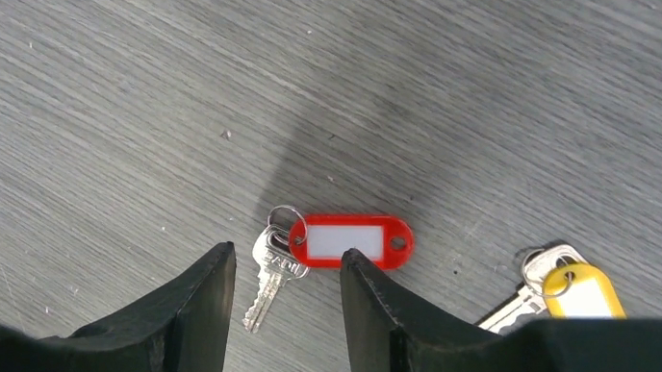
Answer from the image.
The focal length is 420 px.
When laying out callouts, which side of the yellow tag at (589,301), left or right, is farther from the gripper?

Right

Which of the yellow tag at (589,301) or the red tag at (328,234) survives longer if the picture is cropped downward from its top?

The yellow tag

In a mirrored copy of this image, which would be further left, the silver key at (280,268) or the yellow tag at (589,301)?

The yellow tag

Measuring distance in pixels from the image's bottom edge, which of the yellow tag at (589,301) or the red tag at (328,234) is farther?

The red tag

